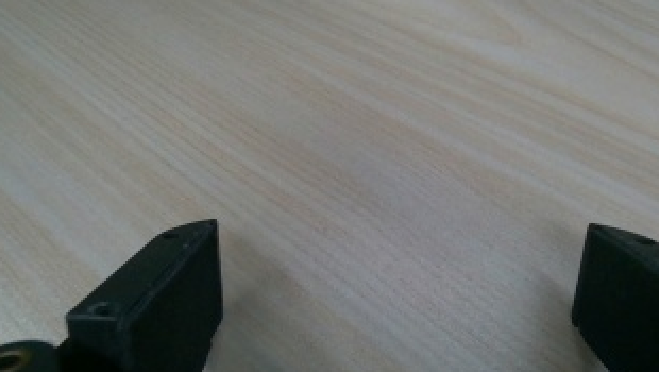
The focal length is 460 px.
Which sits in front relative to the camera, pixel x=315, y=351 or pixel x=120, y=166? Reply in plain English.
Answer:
Pixel x=315, y=351 is the nearer one.
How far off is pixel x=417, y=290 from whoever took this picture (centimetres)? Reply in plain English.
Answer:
Pixel x=417, y=290 sits about 10.6cm away.
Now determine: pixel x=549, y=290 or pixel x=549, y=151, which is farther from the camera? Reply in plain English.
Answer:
My answer is pixel x=549, y=151.
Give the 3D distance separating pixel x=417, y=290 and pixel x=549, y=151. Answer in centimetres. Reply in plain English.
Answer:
It comes to 5.5cm.
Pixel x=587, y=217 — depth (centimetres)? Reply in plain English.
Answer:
Roughly 11.3cm.
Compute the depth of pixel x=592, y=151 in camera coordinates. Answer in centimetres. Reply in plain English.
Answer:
Depth: 12.4cm.
